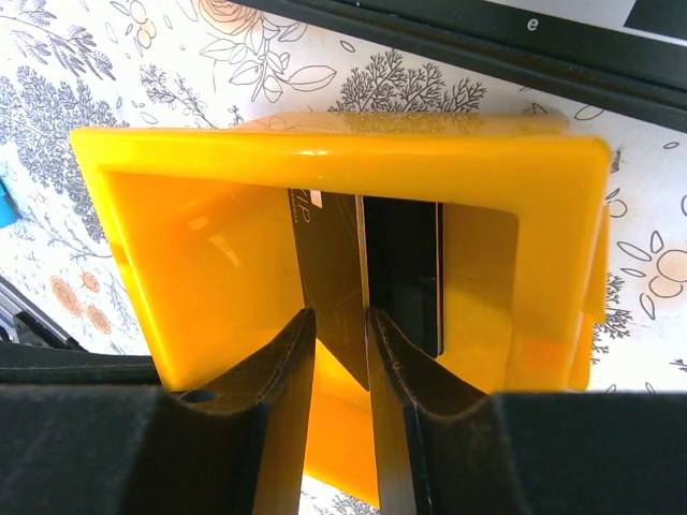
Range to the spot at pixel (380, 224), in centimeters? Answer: 14.3
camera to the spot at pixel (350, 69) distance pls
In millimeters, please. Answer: 144
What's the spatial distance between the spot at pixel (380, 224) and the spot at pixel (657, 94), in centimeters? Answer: 8.0
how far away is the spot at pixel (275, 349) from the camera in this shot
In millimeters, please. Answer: 103
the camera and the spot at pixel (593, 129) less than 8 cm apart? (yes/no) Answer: no
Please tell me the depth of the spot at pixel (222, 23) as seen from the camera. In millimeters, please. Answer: 160
